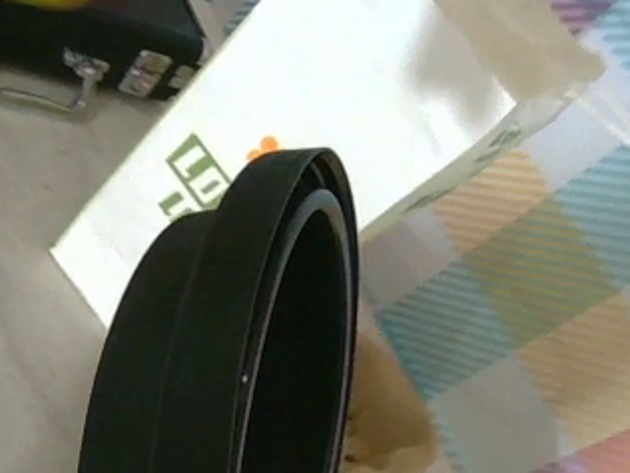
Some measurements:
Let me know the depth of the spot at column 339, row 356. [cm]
approximately 17.0cm
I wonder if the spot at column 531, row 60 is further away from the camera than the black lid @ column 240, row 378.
yes
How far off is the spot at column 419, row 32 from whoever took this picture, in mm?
approximately 339mm
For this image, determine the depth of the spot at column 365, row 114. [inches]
approximately 14.2in
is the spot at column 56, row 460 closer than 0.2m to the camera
no
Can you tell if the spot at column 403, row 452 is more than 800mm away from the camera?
no
